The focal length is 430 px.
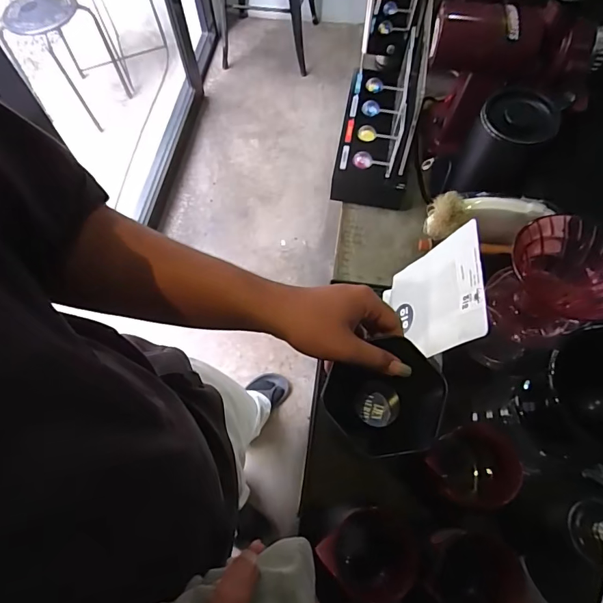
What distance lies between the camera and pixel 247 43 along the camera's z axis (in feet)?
6.882

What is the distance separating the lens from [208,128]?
190.3 cm

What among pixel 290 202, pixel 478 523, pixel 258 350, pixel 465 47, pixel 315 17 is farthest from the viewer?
pixel 315 17

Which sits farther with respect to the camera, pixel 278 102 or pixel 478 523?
pixel 278 102

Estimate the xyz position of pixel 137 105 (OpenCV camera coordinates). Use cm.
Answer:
(-76.2, -90.8, 199.9)

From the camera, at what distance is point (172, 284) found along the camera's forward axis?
14.36 inches

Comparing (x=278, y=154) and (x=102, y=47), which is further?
(x=102, y=47)

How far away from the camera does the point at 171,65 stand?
1.984 metres

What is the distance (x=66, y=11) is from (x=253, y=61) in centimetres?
79.4

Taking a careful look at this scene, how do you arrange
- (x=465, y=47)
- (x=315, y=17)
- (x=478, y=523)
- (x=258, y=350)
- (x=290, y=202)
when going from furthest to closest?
(x=315, y=17) → (x=290, y=202) → (x=258, y=350) → (x=465, y=47) → (x=478, y=523)

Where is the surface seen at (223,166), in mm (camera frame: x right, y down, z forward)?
(-326, -562, 1794)

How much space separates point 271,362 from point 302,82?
4.585 feet

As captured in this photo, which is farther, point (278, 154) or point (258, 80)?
point (258, 80)

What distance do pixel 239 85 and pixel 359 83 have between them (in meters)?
1.508

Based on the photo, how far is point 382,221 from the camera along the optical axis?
0.664 metres

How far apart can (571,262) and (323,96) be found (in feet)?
5.945

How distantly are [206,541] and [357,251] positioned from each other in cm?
42.3

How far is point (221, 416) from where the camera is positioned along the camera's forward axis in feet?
1.887

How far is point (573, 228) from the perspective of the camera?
0.441 m

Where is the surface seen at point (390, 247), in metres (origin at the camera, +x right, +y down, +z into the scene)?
(0.135, -0.082, 0.651)

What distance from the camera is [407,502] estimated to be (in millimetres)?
474

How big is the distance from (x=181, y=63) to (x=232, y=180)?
639 mm

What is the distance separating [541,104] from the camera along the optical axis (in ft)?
1.691
